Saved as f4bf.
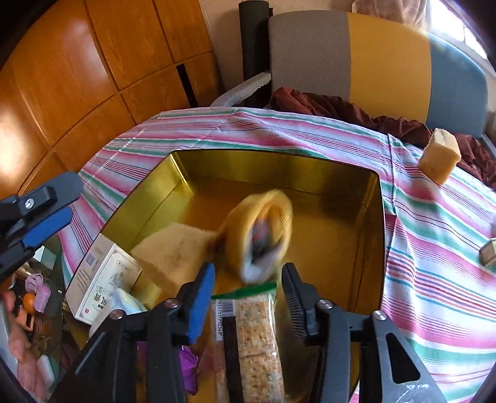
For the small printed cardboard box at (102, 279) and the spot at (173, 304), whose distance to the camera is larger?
Of the small printed cardboard box at (102, 279) and the spot at (173, 304), the more remote from the camera is the small printed cardboard box at (102, 279).

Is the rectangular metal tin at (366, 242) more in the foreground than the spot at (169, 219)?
yes

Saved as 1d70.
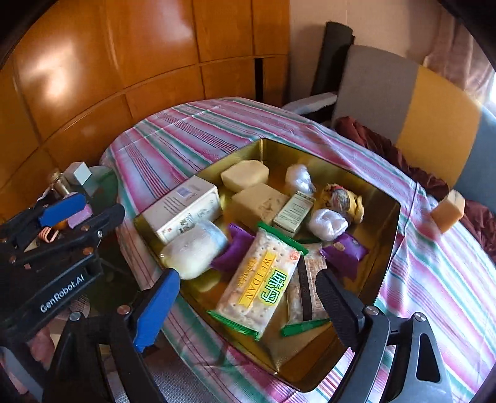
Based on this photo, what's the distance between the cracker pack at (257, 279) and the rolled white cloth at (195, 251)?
The actual distance between the cracker pack at (257, 279) and the rolled white cloth at (195, 251) is close to 7.0cm.

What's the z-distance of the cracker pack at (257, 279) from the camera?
The cracker pack at (257, 279) is at a depth of 16.9cm.

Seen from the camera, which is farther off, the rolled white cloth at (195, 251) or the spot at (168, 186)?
Looking at the rolled white cloth at (195, 251) and the spot at (168, 186), the one further back is the spot at (168, 186).

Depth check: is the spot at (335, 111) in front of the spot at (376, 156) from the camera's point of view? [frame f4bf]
no

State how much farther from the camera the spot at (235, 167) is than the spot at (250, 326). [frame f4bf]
The depth offset of the spot at (235, 167) relative to the spot at (250, 326) is 12.1cm.

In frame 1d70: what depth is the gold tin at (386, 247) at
Relative to the camera, the gold tin at (386, 247) sits at a depth of 19.0cm.

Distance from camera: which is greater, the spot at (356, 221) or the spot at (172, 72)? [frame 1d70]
Depth comparison of the spot at (356, 221) and the spot at (172, 72): the farther is the spot at (172, 72).

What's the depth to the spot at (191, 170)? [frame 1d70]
The distance from the camera to the spot at (191, 170) is 36.6cm.

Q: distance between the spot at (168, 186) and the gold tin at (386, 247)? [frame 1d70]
A string stretched from the spot at (168, 186) to the gold tin at (386, 247) would measure 36.9cm.

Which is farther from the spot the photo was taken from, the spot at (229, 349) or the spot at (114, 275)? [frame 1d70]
Comparing how far the spot at (229, 349) and the spot at (114, 275) are from the camera, the farther is the spot at (114, 275).

